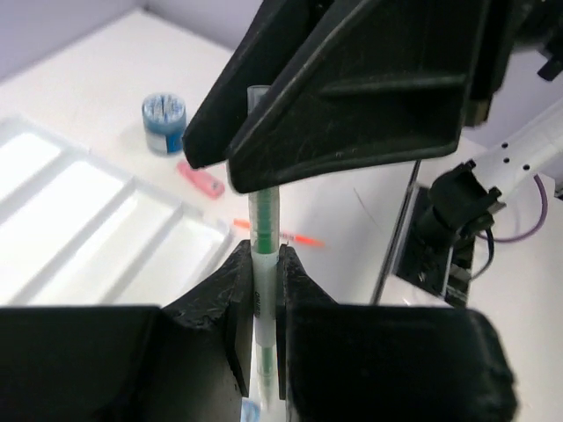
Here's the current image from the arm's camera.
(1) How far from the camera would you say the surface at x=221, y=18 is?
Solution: 75.1 cm
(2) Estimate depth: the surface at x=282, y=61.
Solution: 11.7 cm
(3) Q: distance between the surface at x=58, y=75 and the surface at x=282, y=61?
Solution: 66.0 cm
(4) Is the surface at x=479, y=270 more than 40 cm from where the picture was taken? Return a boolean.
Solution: true
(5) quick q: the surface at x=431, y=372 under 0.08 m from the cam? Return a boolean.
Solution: true
